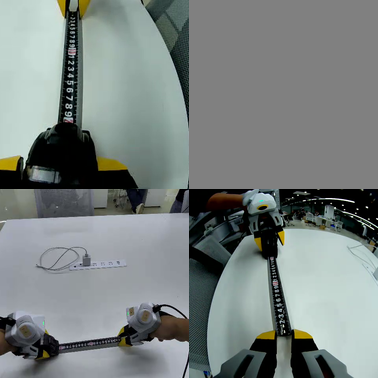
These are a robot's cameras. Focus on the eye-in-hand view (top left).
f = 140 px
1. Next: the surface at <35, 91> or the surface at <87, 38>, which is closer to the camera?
The surface at <35, 91> is nearer.
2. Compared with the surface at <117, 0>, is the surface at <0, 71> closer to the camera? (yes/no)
yes
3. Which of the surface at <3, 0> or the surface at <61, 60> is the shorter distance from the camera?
The surface at <61, 60> is the nearer one.
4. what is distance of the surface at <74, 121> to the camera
It's roughly 163 millimetres from the lens.
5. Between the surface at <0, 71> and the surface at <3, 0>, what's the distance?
279 millimetres or so.
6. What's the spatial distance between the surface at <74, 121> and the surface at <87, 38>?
I'd say 142 millimetres.
